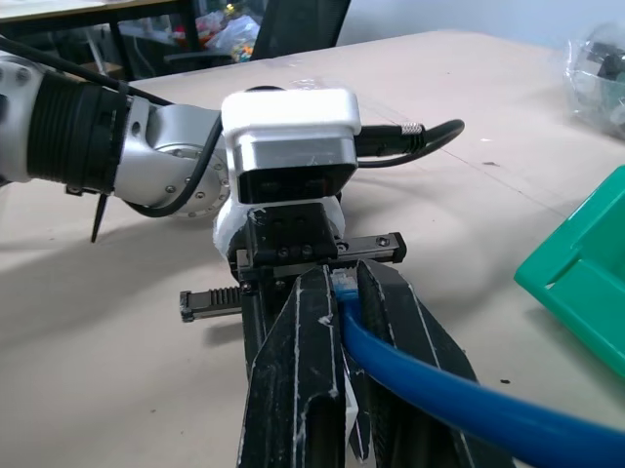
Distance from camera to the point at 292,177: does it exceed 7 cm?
yep
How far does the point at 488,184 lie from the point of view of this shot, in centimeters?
28.5 cm
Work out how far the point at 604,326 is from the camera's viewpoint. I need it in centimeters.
15.1 cm
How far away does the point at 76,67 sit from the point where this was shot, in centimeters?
19.1 cm
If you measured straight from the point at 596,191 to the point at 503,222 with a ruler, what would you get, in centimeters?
8.1 cm
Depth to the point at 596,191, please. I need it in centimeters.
16.8 cm
